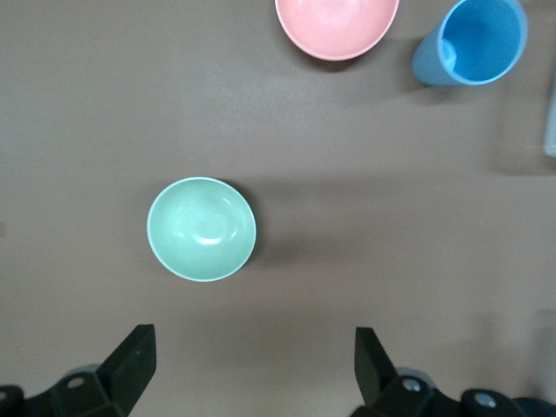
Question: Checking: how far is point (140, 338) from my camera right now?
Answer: 13.5 cm

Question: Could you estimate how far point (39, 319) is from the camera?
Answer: 50.9 cm

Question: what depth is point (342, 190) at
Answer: 46.3 cm

